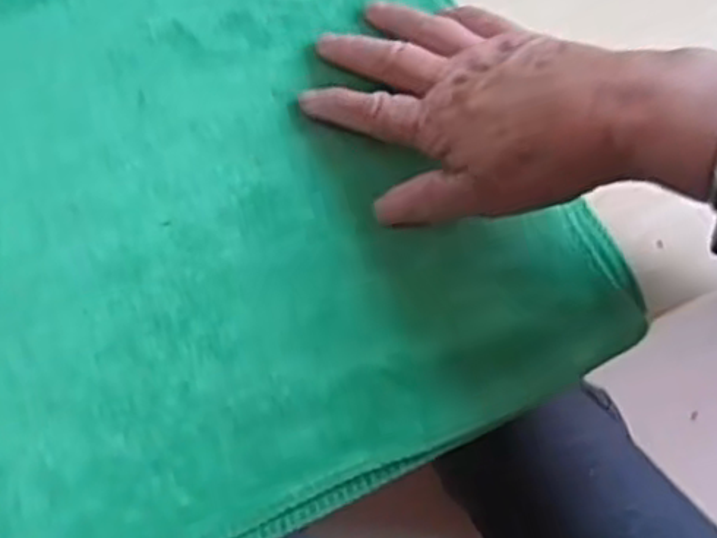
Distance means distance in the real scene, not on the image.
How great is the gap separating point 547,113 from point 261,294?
146 mm

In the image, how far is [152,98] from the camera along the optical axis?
0.47 metres

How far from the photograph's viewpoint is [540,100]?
36.7 centimetres

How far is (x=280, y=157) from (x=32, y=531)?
190mm

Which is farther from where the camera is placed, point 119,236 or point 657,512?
point 657,512

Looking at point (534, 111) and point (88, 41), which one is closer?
point (534, 111)

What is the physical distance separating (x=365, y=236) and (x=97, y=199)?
12.4 cm

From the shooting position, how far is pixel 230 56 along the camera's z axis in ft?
1.55

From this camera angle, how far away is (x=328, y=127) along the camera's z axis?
0.45m

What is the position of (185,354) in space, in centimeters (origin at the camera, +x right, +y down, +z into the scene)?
(-7.3, 3.6, 41.3)

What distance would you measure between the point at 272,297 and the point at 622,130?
16.5cm

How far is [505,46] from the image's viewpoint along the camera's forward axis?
0.41m

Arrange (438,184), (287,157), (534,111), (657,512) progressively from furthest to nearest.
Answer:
1. (657,512)
2. (287,157)
3. (438,184)
4. (534,111)

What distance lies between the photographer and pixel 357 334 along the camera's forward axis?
410 mm

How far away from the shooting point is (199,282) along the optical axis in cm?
42.5

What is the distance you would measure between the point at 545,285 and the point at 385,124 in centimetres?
9.9

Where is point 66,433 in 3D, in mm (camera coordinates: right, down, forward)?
(-119, 67, 403)

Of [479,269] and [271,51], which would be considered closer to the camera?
[479,269]

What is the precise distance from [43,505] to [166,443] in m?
0.05

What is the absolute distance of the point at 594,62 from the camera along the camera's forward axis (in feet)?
1.22

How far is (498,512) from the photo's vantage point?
65.6 centimetres

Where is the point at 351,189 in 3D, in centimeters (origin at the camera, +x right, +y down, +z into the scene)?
(-0.3, -3.6, 43.5)

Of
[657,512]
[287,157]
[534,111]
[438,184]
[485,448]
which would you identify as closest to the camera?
[534,111]
